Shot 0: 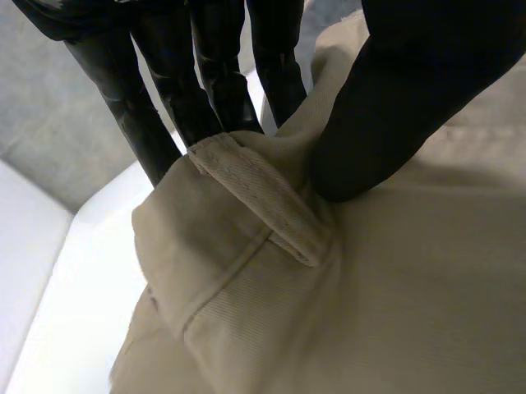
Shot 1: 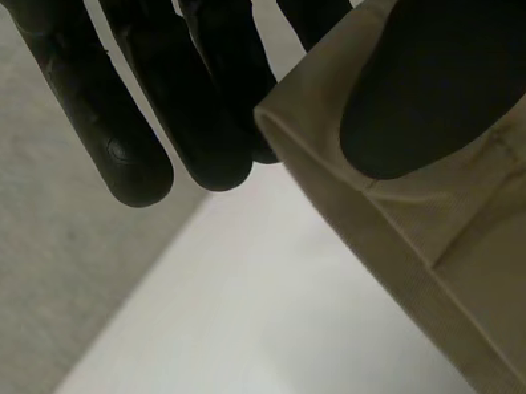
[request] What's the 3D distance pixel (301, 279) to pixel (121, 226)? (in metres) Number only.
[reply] 0.327
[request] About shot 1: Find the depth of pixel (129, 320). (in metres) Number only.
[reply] 0.563
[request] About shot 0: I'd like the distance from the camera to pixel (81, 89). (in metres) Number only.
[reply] 0.508
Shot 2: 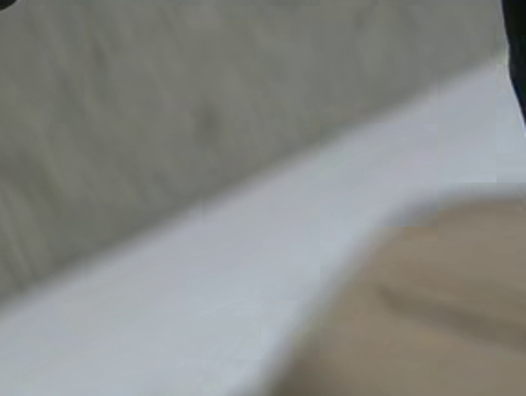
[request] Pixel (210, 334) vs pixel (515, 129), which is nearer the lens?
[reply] pixel (210, 334)
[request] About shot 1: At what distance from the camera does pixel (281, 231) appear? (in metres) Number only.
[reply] 0.462
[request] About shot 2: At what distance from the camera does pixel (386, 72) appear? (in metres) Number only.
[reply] 0.787
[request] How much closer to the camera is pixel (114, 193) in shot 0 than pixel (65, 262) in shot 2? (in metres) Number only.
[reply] 0.105
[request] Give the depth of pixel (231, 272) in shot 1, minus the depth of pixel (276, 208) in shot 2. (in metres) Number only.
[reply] -0.139
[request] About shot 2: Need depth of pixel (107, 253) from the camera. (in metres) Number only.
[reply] 0.649
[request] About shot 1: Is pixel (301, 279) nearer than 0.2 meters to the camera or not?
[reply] no
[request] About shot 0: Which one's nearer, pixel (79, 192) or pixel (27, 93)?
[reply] pixel (27, 93)
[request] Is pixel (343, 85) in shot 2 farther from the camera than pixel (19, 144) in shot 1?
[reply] yes
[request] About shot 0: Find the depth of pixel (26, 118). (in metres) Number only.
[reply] 0.502
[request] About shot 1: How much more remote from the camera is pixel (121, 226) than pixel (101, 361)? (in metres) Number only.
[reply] 0.100
